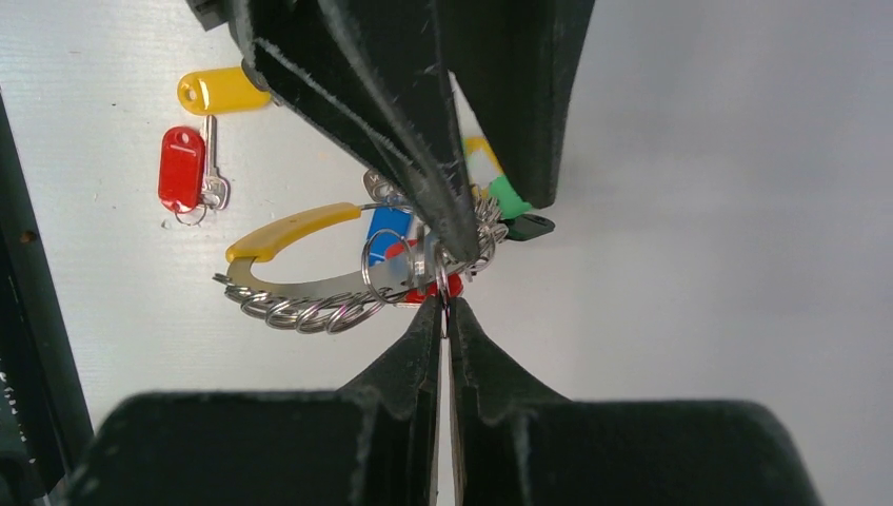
Pick right or left: which side of the red tag @ <181, 173> is the gripper on in the image?
(A) left
(B) right
B
What lateral direction in this image must the yellow-tagged key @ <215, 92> travel to become aligned with the gripper?
(A) left
(B) right
B
If the goal is to move the gripper toward the blue tag @ <389, 218>, is the correct sideways direction left or right?
(A) left
(B) right
A
Which way, up or down in the image, would the blue tag @ <389, 218> have to slide to end up at the yellow-tagged key?
(A) up
(B) down
A
